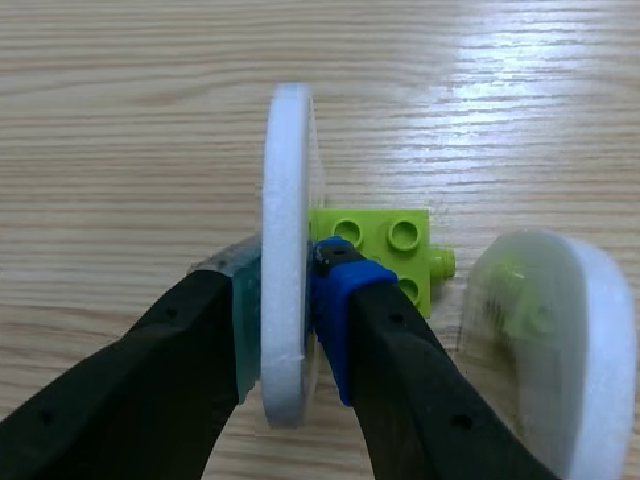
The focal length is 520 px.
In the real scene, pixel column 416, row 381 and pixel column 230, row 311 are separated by 1.8 inches, point to point.
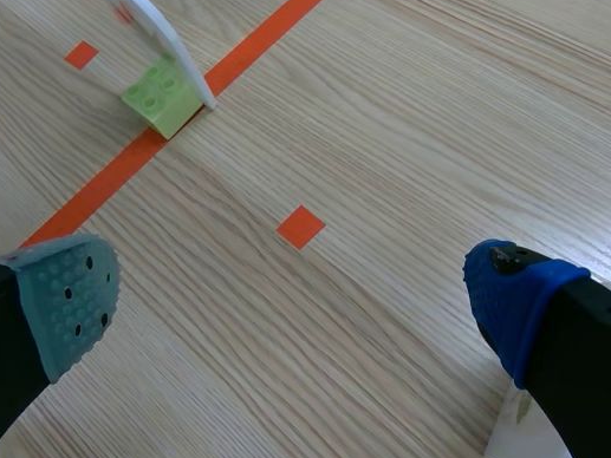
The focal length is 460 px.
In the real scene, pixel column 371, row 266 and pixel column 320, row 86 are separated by 4.8 inches, point to point.
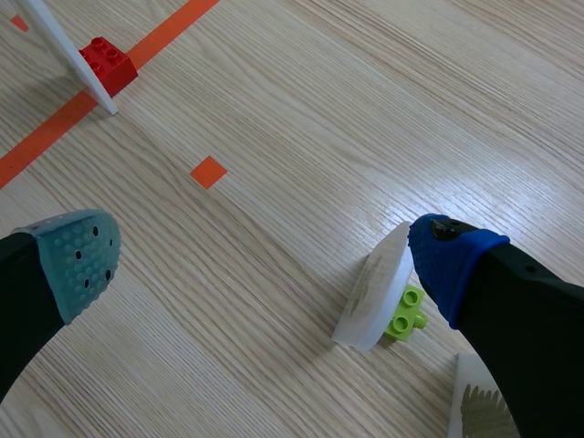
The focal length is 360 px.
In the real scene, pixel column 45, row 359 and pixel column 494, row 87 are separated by 14.6 inches, point to point.
